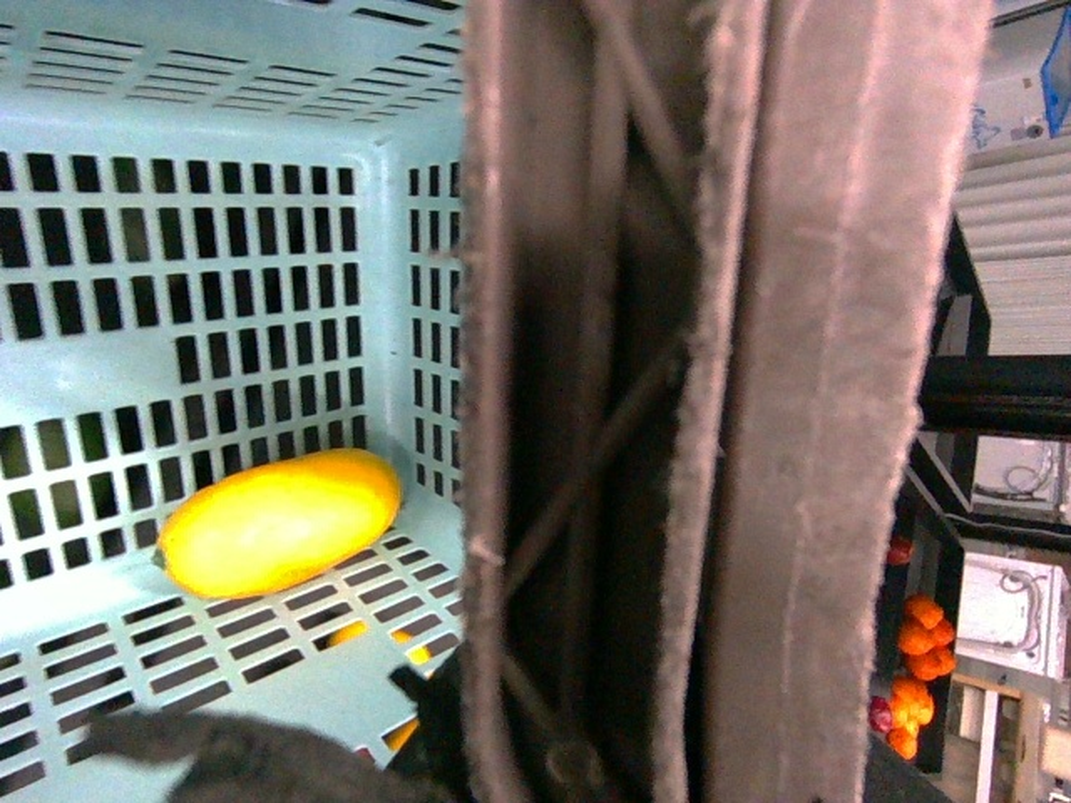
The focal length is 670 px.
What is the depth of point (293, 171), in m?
0.298
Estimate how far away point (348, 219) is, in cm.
31.9
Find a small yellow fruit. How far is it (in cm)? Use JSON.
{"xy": [261, 531], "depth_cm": 28.5}
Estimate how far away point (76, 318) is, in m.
0.258
